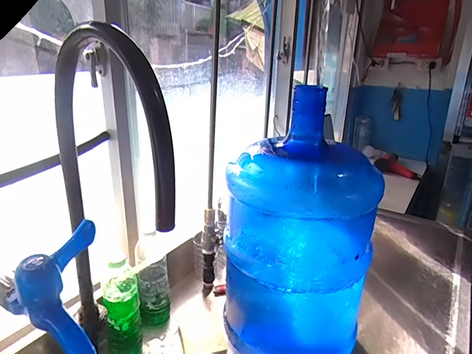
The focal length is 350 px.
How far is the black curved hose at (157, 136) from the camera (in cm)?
40.4
